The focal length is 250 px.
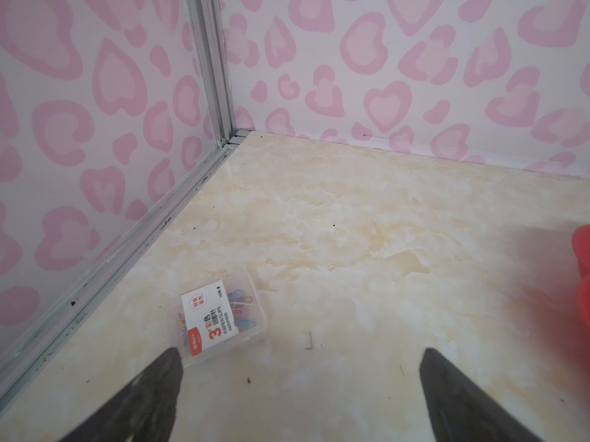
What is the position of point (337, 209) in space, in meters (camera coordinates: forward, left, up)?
(0.306, -0.053, 0.014)

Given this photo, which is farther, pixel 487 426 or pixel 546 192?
pixel 546 192

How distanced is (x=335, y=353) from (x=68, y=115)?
0.328 m

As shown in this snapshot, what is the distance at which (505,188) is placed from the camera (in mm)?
338

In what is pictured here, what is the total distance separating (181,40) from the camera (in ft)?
1.217

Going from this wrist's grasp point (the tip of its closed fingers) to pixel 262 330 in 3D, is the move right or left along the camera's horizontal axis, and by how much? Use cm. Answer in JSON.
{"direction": "left", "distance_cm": 2.5}

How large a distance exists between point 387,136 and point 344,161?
0.112 meters

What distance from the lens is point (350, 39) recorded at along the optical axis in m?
0.364

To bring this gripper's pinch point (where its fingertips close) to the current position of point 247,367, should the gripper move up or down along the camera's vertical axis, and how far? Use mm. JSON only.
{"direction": "down", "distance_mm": 50}

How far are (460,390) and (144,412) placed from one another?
93 millimetres

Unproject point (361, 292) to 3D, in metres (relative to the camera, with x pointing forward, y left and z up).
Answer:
(0.226, -0.061, -0.062)

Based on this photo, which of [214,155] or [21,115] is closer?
[21,115]

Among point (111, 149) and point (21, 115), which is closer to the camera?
point (21, 115)

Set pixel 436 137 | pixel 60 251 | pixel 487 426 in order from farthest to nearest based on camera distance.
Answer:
1. pixel 436 137
2. pixel 60 251
3. pixel 487 426

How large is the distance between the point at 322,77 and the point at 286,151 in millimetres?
128

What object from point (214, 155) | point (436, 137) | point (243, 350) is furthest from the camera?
point (214, 155)

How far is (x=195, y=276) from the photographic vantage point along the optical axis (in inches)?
9.36

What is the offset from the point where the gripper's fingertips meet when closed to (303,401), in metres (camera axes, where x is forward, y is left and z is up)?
(0.075, -0.005, -0.064)

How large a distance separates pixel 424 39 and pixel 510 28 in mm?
100

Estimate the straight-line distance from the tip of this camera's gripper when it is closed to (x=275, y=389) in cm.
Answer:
10.1

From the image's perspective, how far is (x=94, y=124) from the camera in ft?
0.907

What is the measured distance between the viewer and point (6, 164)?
0.214 meters

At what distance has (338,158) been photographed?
39.3 centimetres

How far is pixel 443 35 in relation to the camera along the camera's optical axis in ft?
1.090

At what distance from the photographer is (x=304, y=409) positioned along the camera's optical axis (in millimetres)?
166

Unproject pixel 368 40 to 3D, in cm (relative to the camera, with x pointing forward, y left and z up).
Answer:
(35.9, -10.7, 24.6)

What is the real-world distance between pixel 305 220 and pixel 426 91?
0.277 m
